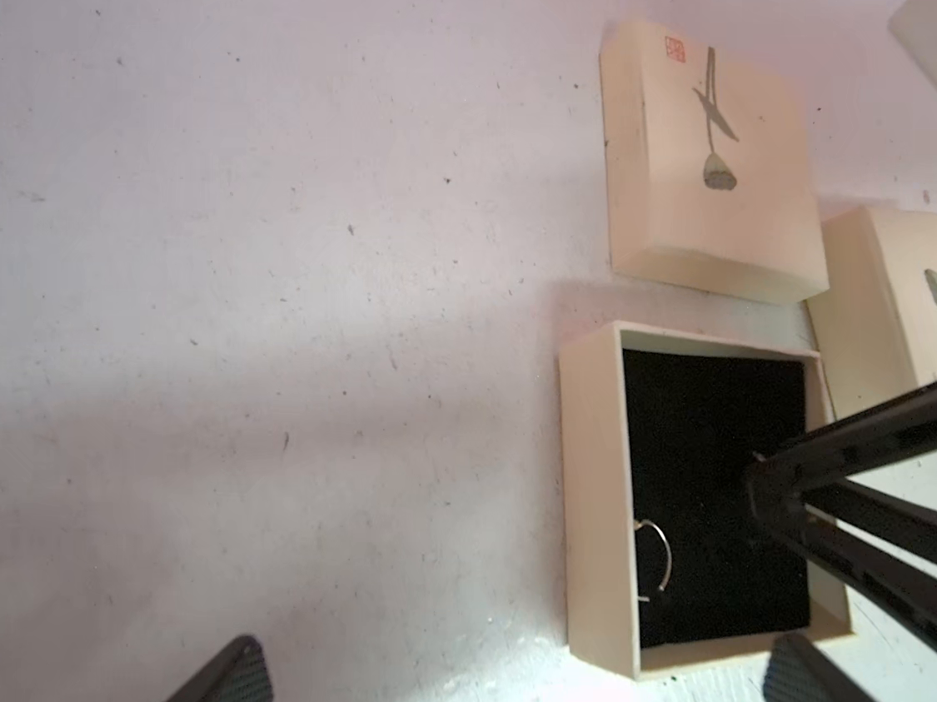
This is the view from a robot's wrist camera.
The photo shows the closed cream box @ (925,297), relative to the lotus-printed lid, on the right.
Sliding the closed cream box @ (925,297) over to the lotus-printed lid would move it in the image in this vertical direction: up.
